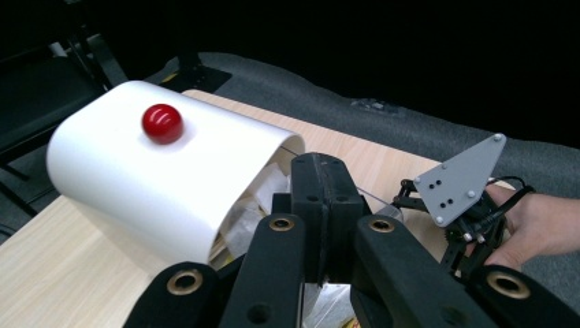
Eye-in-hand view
What's the actual width across the red knob?
A: 1.2 centimetres
B: 5.3 centimetres
C: 2.5 centimetres
D: 0.6 centimetres
-> C
